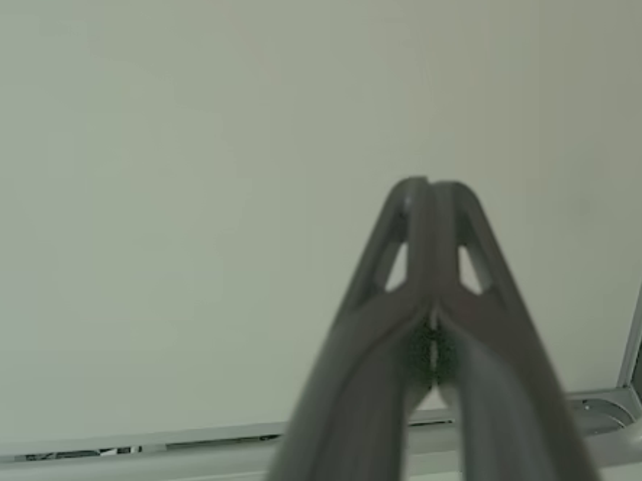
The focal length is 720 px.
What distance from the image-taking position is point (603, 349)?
975mm

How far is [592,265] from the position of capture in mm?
882

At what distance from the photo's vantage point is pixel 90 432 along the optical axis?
1045 mm

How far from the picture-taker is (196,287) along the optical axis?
89.0cm

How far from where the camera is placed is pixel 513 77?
723 millimetres

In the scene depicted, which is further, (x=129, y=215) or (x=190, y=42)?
(x=129, y=215)

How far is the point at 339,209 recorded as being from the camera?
826 mm

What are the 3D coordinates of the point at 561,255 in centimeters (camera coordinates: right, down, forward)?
(30.0, 2.1, 87.2)

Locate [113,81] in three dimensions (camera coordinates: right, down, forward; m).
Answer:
(-0.206, -0.159, 0.725)

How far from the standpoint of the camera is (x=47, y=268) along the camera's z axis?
0.866 meters

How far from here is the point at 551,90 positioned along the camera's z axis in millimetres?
733

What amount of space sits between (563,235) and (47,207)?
0.592 meters

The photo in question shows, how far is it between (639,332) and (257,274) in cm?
52.6

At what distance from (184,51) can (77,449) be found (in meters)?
0.621

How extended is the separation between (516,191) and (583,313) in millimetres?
228

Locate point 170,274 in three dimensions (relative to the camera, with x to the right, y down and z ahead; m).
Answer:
(-0.174, 0.038, 0.875)

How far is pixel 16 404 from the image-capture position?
1009mm

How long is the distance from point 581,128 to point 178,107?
43.6cm

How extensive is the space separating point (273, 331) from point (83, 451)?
33.6cm
